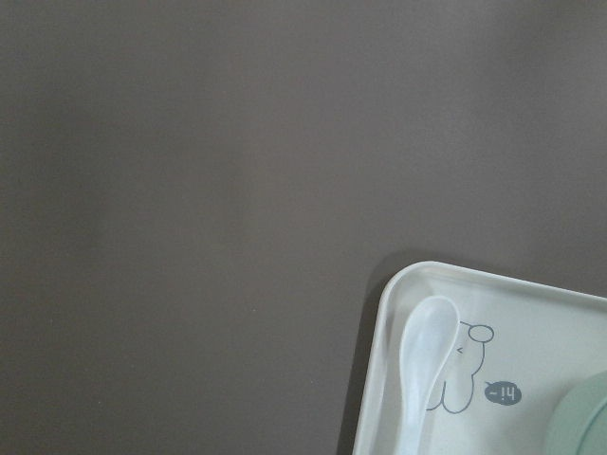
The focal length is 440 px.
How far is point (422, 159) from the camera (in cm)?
31.1
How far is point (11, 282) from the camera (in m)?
0.263
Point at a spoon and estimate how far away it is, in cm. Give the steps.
Position in the image: (432, 322)
Edges: (399, 425), (442, 297)
Size in the image = √((442 − 399)² + (425 − 297)²) = 135 px
Physical size ≈ 8.5 cm
Distance from the camera = focal length × physical size / size in the image = 440 × 8.5 / 135 = 27.7 cm
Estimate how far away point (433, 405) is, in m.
0.299
